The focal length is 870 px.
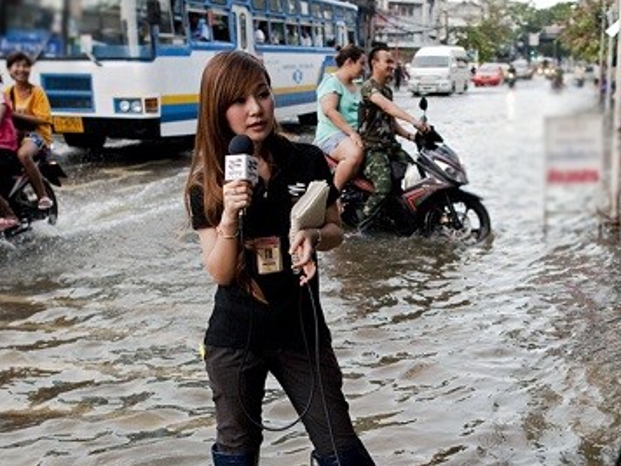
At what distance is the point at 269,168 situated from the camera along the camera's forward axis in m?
2.65

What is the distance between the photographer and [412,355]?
473cm

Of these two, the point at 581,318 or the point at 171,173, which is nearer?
the point at 581,318

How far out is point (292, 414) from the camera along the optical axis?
4110mm

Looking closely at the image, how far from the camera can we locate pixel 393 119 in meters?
7.01

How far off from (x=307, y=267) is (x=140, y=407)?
6.56 ft

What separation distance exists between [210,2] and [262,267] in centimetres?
776

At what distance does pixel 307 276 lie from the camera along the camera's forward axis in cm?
247

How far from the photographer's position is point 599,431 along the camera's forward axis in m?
3.65

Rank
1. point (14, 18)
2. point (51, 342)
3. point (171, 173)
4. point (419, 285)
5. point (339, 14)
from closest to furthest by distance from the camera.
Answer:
point (14, 18)
point (51, 342)
point (419, 285)
point (171, 173)
point (339, 14)

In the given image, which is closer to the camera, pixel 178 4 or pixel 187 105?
pixel 178 4

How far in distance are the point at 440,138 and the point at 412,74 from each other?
4489 mm

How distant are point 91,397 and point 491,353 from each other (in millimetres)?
2097

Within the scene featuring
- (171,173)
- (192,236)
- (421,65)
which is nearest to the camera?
(192,236)

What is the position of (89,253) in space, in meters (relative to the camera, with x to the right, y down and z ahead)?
(-1.82, 0.18, 7.35)

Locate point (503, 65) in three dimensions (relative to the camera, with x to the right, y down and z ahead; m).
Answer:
(0.35, -0.31, 1.57)

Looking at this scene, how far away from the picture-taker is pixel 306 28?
55.8 ft

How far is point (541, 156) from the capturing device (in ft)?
3.89

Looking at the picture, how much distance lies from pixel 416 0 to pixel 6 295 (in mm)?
3732

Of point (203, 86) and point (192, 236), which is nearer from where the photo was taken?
point (203, 86)

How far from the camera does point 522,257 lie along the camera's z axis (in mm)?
6732

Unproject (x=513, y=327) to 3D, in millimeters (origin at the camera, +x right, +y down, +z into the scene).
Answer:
(1215, 563, 5090)

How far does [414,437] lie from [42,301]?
3174 mm
